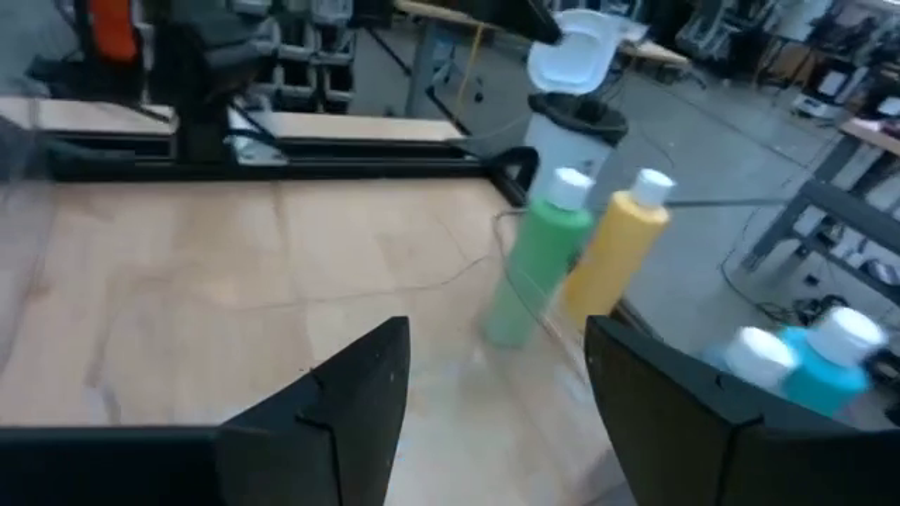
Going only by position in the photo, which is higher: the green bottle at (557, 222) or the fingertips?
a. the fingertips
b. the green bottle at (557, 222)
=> b
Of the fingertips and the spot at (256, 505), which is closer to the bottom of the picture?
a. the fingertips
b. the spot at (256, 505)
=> b
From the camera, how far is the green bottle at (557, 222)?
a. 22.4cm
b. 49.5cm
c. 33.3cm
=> c
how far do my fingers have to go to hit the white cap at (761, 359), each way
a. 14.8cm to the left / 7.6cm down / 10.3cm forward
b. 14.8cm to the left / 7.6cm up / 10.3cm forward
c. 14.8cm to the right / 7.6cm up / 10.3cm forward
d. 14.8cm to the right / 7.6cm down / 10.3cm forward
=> d
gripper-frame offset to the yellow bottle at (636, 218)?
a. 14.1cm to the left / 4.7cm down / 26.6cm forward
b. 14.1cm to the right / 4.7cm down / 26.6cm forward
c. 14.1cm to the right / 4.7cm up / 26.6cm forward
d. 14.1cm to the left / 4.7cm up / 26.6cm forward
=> b
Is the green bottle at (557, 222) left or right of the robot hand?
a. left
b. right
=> b
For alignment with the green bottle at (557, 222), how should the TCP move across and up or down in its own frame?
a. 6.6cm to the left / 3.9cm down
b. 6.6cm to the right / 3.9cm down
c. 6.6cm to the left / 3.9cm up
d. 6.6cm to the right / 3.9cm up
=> b
